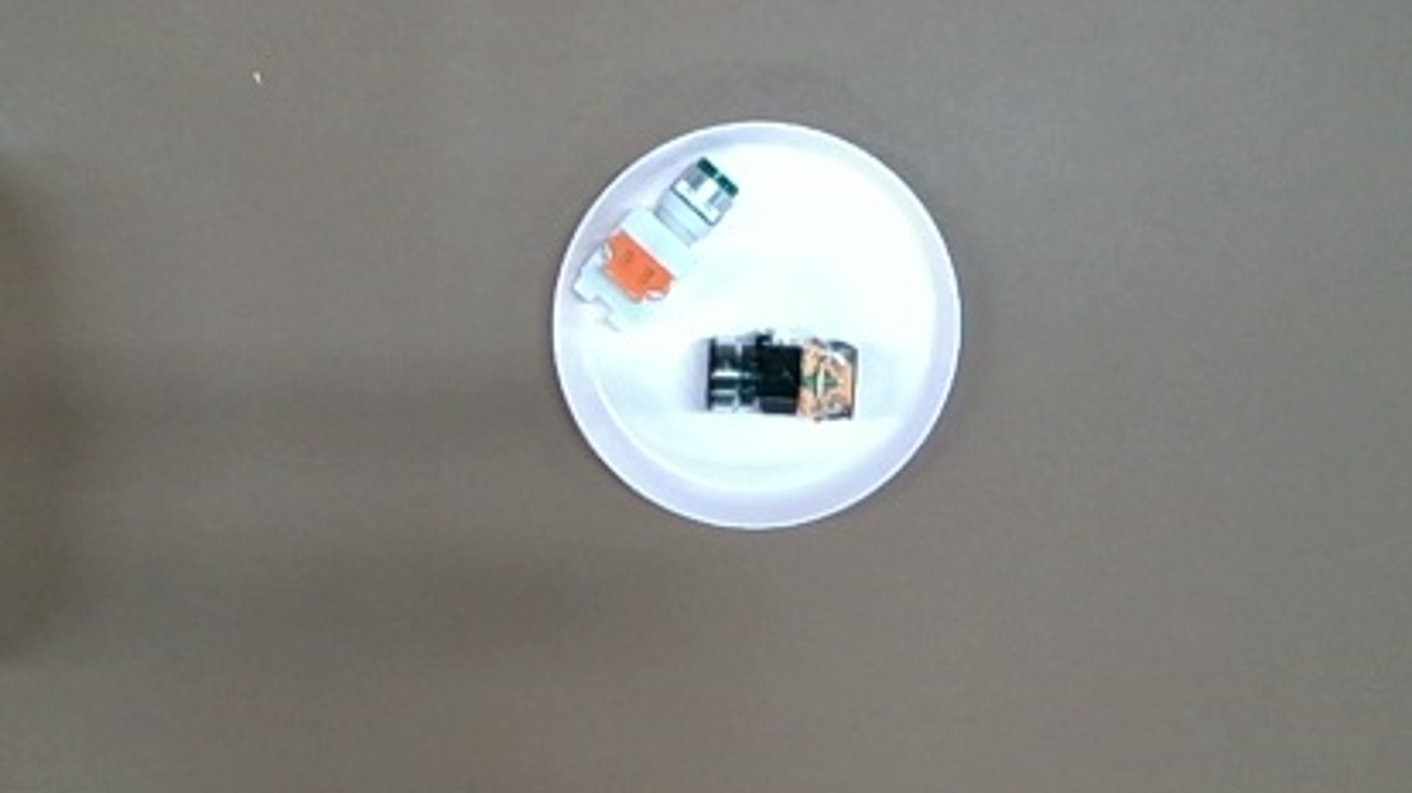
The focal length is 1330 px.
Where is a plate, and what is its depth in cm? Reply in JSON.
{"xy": [829, 251], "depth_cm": 60.4}
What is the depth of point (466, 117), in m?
0.611
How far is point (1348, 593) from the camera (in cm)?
61.5
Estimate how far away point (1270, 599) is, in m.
0.618
